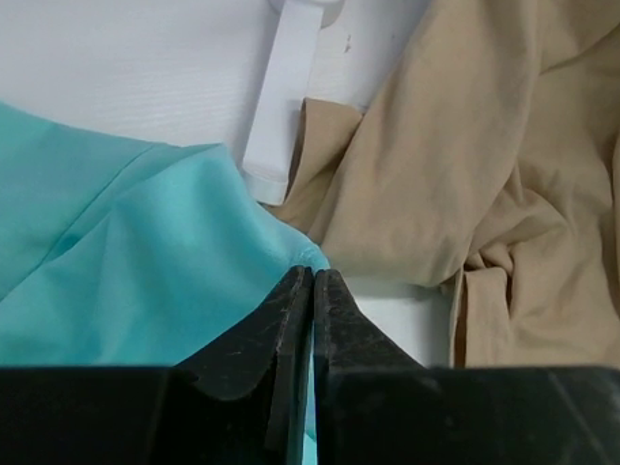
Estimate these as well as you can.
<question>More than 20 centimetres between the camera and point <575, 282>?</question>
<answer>yes</answer>
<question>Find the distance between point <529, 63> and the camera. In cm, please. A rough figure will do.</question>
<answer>approximately 34 centimetres</answer>
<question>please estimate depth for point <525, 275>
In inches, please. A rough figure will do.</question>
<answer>approximately 13 inches</answer>
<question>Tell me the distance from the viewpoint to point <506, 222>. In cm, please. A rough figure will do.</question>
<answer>approximately 33 centimetres</answer>
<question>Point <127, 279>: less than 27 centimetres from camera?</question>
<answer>yes</answer>
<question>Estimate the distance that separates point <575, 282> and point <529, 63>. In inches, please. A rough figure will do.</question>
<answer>approximately 6 inches</answer>
